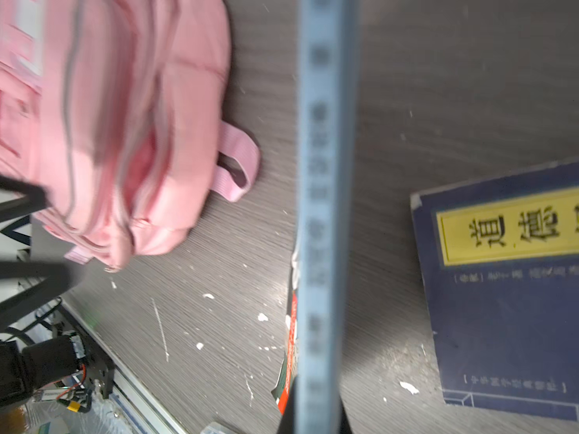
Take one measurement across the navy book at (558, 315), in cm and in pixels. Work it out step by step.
True size ≈ 12.8 cm
Edges: (558, 163), (558, 418)
Size in pixels = 418 − 163 = 255 px
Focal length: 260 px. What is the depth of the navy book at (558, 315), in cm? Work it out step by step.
Distance from the camera = focal length × true size / size in pixels = 260 × 12.8 / 255 = 13.1 cm
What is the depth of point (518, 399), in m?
0.15
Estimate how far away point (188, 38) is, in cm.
20.2
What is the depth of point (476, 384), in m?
0.17
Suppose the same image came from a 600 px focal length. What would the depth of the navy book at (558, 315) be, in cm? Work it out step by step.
Distance from the camera = focal length × true size / size in pixels = 600 × 12.8 / 255 = 30.1 cm
